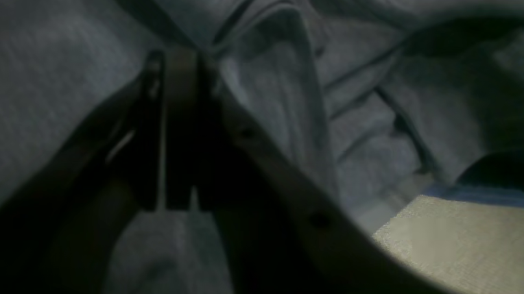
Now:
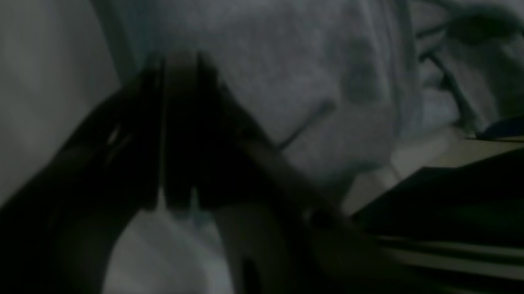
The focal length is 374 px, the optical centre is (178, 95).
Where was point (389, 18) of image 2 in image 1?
[287, 77]
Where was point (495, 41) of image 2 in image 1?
[484, 46]
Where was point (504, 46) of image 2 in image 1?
[496, 53]
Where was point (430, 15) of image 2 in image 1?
[369, 41]
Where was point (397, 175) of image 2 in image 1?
hidden
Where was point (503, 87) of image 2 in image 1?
[491, 110]
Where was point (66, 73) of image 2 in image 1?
out of view
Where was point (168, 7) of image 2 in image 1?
out of view
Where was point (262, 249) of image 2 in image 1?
on the gripper
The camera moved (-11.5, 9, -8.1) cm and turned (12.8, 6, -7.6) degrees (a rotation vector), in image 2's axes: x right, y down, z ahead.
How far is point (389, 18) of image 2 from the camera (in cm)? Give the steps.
In image 1: (287, 77)
Lens distortion: small
Without the rotation = (287, 77) rotated by (-12.8, -6, 7.6) degrees = (243, 173)
Shift in y = 173 - 18 = 155 px
Pixels from centre = 173 - 95 = 78 px
Depth = (focal length · move down - pixels from centre · move ahead) / shift = (374 · 9 - 78 · (-8.1)) / 155 = (3366 - (-631.8)) / 155 = 3997.8 / 155 = 25.8 cm
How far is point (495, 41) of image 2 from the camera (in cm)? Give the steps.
In image 1: (484, 46)
Lens distortion: small
Without the rotation = (484, 46) rotated by (-12.8, -6, 7.6) degrees = (424, 166)
Shift in y = 166 - 41 = 125 px
Pixels from centre = 166 - 95 = 71 px
Depth = (focal length · move down - pixels from centre · move ahead) / shift = (374 · 9 - 71 · (-8.1)) / 125 = (3366 - (-575.1)) / 125 = 3941.1 / 125 = 31.5 cm
